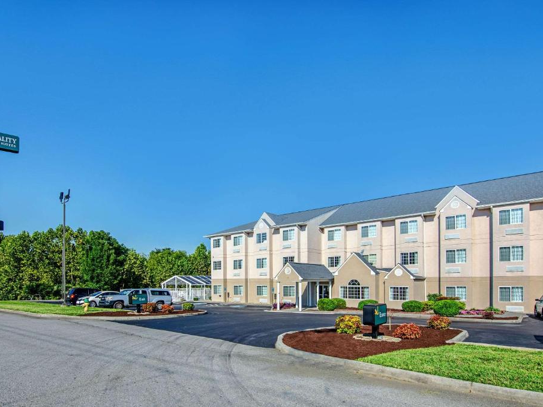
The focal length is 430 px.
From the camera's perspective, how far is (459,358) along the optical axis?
1121 centimetres

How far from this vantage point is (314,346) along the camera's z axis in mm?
13769

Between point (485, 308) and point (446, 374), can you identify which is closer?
point (446, 374)

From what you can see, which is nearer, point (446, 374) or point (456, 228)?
point (446, 374)

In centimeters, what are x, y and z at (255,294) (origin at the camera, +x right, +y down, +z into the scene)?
(-185, 1072, 5093)

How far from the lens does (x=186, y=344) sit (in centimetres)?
1460

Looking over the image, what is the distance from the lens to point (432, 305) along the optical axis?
109ft

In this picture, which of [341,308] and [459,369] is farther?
[341,308]

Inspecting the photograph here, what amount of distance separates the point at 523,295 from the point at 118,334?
97.0 feet

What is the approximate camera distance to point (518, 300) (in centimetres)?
3334

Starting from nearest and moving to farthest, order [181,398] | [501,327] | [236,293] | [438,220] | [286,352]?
[181,398] < [286,352] < [501,327] < [438,220] < [236,293]

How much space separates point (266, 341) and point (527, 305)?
2552 centimetres

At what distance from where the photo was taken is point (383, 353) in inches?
479

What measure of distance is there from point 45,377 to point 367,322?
9.94 meters

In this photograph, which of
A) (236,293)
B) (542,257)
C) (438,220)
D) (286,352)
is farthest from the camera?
(236,293)

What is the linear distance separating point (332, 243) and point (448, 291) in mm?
13132

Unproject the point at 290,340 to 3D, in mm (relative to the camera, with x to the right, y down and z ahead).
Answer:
(672, 4830, 15341)

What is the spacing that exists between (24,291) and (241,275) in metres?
29.4

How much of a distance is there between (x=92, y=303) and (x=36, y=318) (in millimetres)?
9648

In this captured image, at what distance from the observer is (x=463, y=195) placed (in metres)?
37.0

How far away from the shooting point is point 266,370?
418 inches

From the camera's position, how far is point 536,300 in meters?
31.4

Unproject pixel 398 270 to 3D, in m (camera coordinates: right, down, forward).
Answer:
(10.86, 5.79, 37.69)
